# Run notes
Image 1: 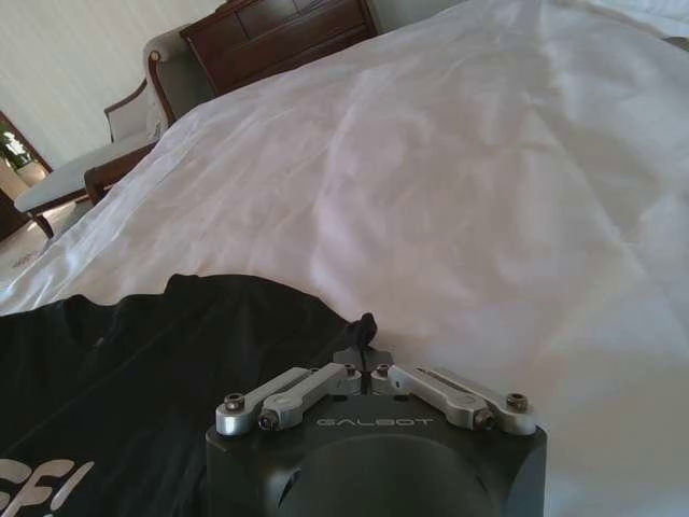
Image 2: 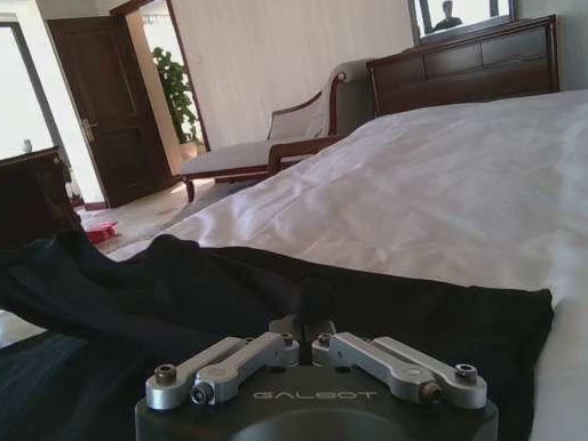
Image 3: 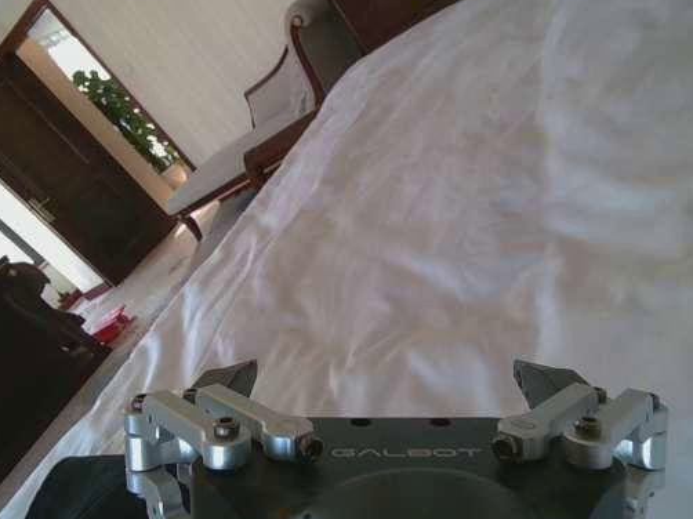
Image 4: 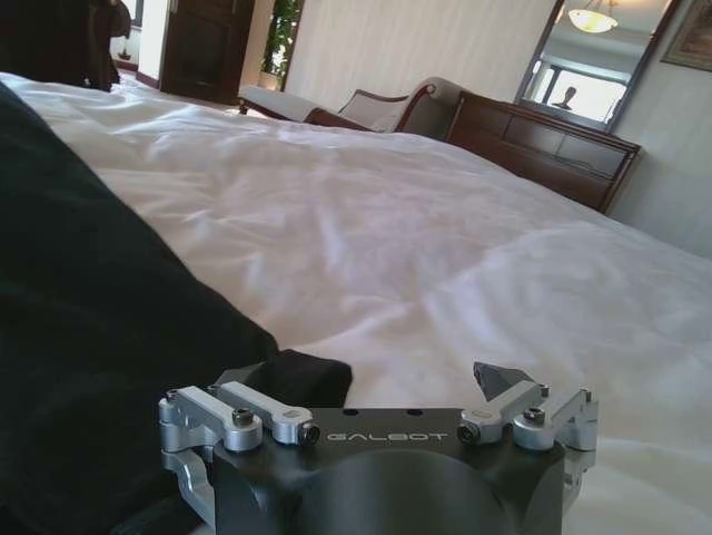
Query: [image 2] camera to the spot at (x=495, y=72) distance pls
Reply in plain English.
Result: The estimated depth of the spot at (x=495, y=72) from the camera is 2.802 m.
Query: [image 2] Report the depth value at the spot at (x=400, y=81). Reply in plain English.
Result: Seen from the camera, the spot at (x=400, y=81) lies at a depth of 3.118 m.
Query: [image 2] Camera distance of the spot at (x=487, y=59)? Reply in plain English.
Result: From the lens, the spot at (x=487, y=59) is about 2.803 m away.
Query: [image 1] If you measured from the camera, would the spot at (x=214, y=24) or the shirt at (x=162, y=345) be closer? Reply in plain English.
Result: Of the spot at (x=214, y=24) and the shirt at (x=162, y=345), the camera is closer to the shirt at (x=162, y=345).
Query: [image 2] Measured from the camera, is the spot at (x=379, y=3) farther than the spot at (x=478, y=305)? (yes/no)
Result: Yes
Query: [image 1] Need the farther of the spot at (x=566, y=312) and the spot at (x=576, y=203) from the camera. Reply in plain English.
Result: Between the spot at (x=566, y=312) and the spot at (x=576, y=203), the greater distance from the camera belongs to the spot at (x=576, y=203).
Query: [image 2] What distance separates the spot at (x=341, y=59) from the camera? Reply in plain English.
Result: The spot at (x=341, y=59) is at a depth of 3.758 m.
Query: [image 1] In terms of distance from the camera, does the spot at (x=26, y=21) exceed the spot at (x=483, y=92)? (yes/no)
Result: Yes
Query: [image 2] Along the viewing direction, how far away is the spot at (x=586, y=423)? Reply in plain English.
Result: From where the picture was taken, the spot at (x=586, y=423) is about 0.261 m away.
